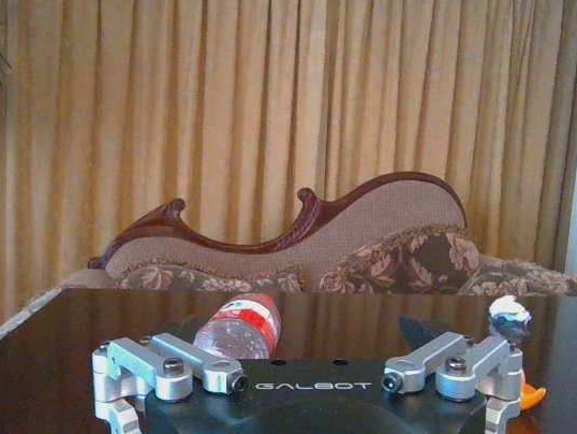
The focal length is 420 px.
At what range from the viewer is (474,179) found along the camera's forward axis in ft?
8.78

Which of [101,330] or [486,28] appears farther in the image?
[486,28]

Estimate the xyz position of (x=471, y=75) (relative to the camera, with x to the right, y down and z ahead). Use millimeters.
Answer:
(1113, -860, 2603)

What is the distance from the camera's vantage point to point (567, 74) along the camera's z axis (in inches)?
107.30

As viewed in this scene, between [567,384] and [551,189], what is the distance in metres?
2.79

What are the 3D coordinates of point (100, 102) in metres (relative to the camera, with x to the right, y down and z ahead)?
(-0.970, -0.588, 2.152)

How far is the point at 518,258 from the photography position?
2738mm

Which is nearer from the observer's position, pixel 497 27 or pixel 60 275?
pixel 60 275

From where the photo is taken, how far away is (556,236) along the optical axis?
2.81 m

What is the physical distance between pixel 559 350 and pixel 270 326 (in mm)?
353

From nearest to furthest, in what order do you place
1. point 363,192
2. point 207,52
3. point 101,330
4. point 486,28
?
1. point 101,330
2. point 363,192
3. point 207,52
4. point 486,28

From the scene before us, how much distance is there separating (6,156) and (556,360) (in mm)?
2380

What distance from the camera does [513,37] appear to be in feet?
8.67

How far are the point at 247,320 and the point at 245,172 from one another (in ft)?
6.63

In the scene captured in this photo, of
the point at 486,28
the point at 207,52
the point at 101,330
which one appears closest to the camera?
the point at 101,330

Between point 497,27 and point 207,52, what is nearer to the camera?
point 207,52

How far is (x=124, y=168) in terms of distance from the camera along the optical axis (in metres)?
2.21

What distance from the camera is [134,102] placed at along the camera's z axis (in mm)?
2189

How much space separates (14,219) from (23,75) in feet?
2.35

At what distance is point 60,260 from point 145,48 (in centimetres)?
119.6

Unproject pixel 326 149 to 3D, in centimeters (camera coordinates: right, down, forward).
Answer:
(21.6, -38.3, 243.6)

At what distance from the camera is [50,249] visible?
2.18 meters

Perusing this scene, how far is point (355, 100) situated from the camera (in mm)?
2469
